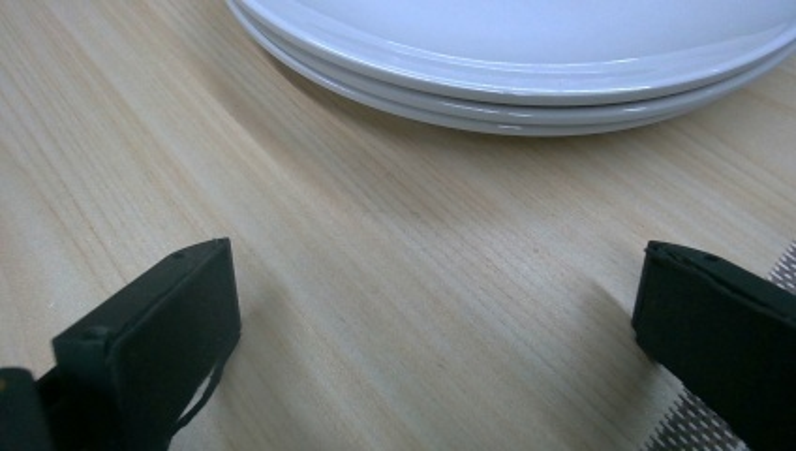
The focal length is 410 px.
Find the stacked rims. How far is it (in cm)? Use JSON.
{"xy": [524, 85], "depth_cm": 9.3}
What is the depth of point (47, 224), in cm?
11.1
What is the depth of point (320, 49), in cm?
9.8
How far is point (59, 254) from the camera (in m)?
0.107
